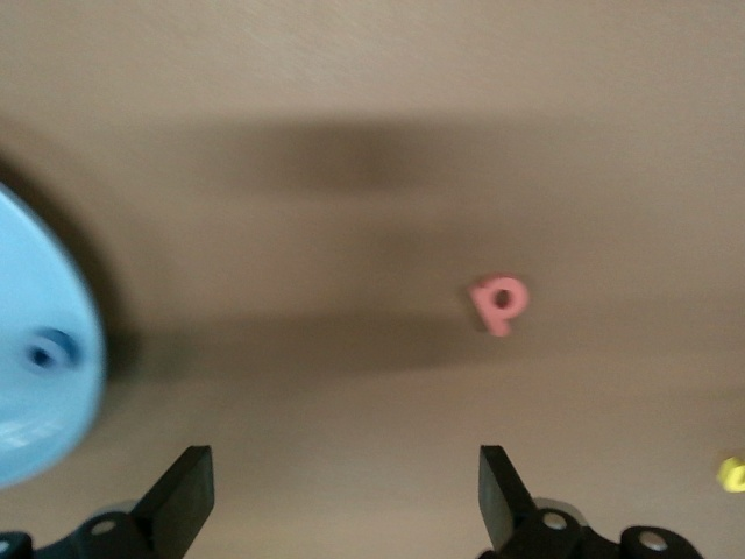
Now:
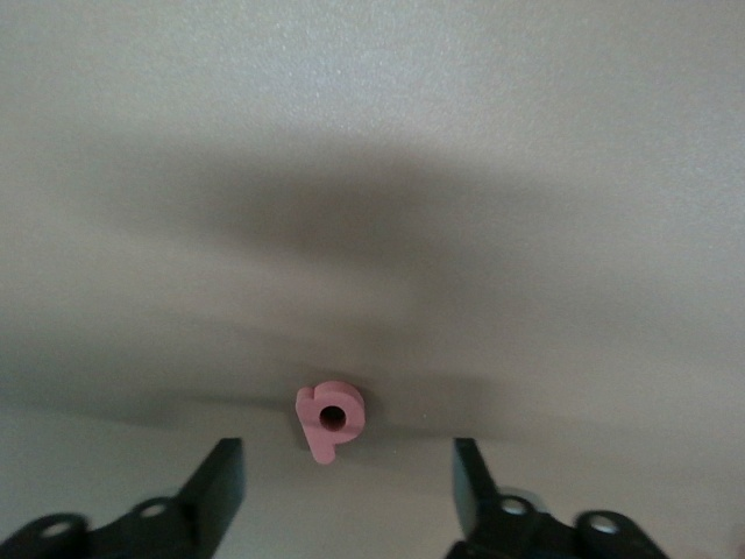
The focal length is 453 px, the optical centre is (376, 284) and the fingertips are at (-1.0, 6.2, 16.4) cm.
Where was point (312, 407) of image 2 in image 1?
[485, 291]
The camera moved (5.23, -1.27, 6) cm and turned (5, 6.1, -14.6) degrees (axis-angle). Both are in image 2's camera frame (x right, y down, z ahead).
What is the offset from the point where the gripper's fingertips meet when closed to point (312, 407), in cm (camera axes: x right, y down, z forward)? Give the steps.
Same point in image 1: (485, 291)
Lens distortion: small
Without the rotation = (485, 291) rotated by (-5, -6.1, 14.6) degrees = (426, 351)
Shift in x = 426 - 312 = 114 px
Pixels from centre = 426 - 376 = 50 px
Depth = (focal length * move right - pixels from centre * move ahead) / shift = (453 * 5.23 - 50 * 6) / 114 = (2369.19 - 300) / 114 = 2069.19 / 114 = 18.2 cm
Right of the camera = (x - centre x) * depth / focal length = (312 - 376) * 18.2 / 453 = -2.6 cm
Down from the camera = (y - centre y) * depth / focal length = (407 - 284) * 18.2 / 453 = 4.9 cm
Offset = (right, down, depth) - fingertips = (-2.6, 4.9, 18.2) - (-1.0, 6.2, 16.4) = (-1.6, -1.3, 1.8) cm
Is that point where the fingertips would close? no
